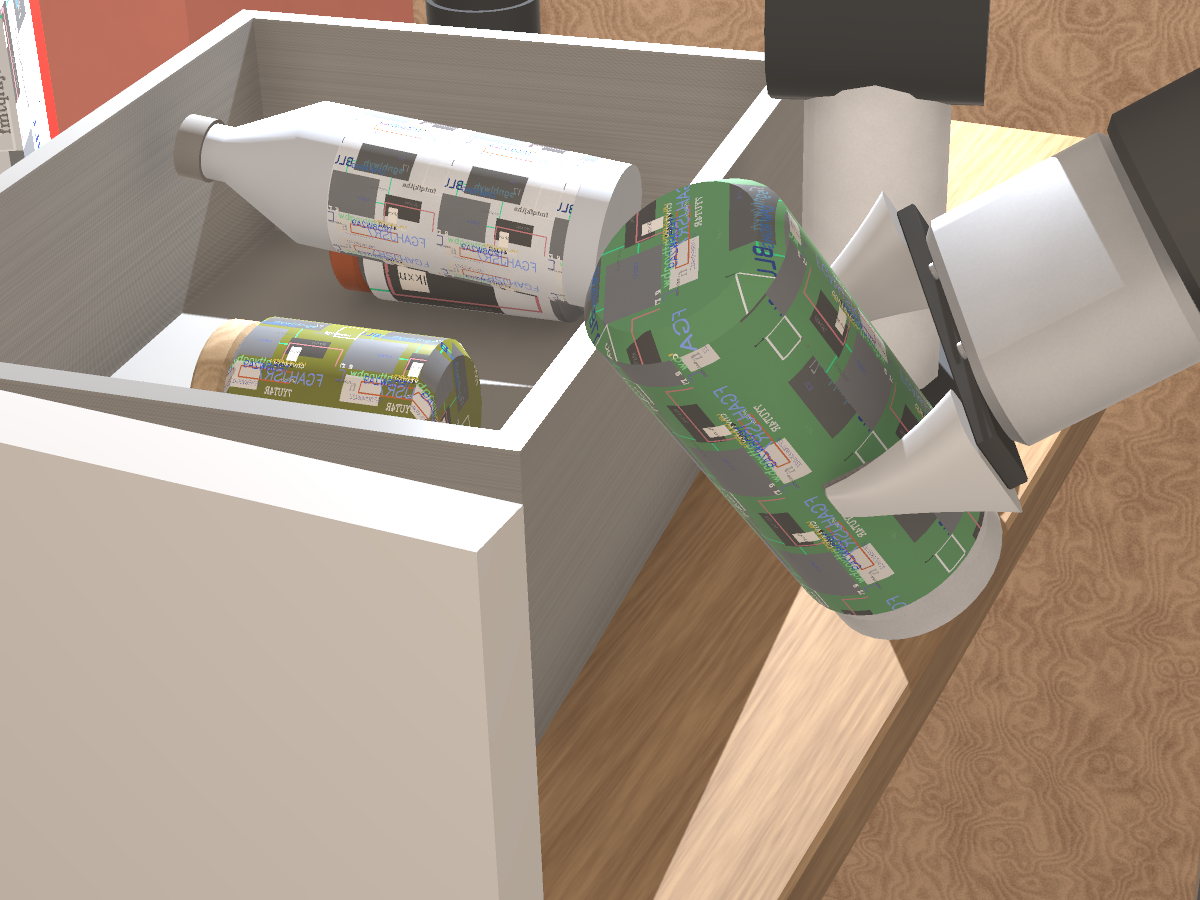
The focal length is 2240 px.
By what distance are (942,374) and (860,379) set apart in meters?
0.359

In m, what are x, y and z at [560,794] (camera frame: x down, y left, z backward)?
(0.118, 0.014, -0.768)

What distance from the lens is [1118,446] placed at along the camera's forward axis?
1.544 m

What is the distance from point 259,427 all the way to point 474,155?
267 mm

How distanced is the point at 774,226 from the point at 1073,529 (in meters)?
1.053

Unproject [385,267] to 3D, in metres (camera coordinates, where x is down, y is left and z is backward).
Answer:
(-0.088, 0.103, -1.075)

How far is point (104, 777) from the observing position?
20.48 inches

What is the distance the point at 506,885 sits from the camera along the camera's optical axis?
48.3 cm

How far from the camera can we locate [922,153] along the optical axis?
892 millimetres

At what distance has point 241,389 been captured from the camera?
2.973 ft

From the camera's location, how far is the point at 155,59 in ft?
7.494

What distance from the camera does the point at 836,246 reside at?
2.996 ft

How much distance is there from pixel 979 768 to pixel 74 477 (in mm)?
1327

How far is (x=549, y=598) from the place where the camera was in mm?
784

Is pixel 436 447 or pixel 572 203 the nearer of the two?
pixel 436 447

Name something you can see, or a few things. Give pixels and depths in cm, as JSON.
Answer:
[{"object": "jar", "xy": [781, 399], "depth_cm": 59.2}]

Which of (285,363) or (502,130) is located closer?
(285,363)
